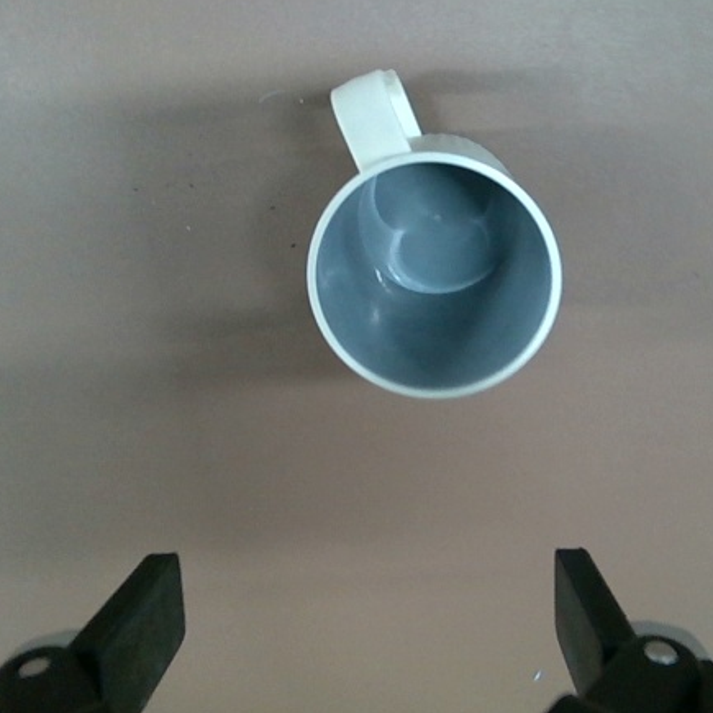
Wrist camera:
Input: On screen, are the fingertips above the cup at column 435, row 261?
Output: no
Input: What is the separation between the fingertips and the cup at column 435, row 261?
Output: 0.170 meters
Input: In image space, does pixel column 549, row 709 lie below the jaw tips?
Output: yes
